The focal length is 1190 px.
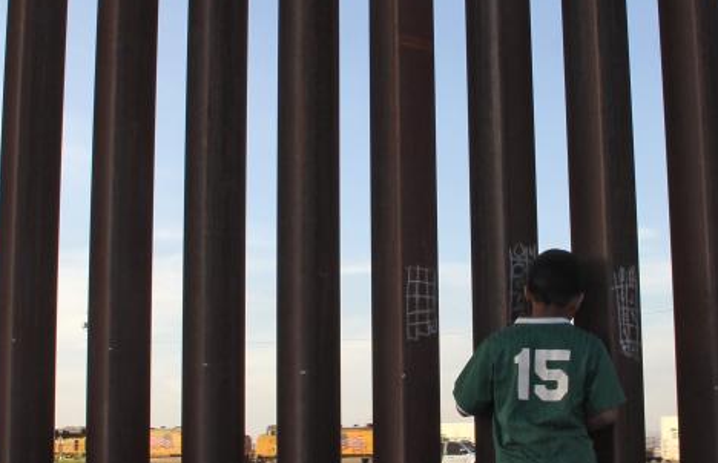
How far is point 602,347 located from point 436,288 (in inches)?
22.4

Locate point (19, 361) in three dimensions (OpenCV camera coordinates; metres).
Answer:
(-1.11, 0.42, 3.95)

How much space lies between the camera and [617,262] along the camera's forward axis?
3.71 metres

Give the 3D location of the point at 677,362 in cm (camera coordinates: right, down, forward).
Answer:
(101, 42, 372)

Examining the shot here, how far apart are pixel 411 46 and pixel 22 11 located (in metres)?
1.36

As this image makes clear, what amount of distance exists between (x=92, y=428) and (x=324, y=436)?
0.77 metres

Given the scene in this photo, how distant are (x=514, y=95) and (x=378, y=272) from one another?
2.37ft

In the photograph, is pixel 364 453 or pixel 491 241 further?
pixel 364 453

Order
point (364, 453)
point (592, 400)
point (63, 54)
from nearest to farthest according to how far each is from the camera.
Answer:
1. point (592, 400)
2. point (63, 54)
3. point (364, 453)

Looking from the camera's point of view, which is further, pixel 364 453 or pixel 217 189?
pixel 364 453

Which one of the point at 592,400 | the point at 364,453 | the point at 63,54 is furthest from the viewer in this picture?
the point at 364,453

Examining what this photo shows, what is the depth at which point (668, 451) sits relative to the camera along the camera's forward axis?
174ft

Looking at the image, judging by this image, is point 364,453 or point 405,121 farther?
point 364,453

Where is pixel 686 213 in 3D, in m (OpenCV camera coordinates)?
(1.06, -0.06, 3.80)

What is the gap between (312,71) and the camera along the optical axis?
3.96 metres

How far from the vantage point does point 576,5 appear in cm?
395

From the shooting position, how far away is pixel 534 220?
377 centimetres

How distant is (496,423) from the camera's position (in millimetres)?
3638

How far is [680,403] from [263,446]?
37112 mm

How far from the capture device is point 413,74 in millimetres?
3930

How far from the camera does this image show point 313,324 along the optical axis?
3784 millimetres

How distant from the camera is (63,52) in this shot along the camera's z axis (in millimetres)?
4196

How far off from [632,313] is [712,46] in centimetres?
92
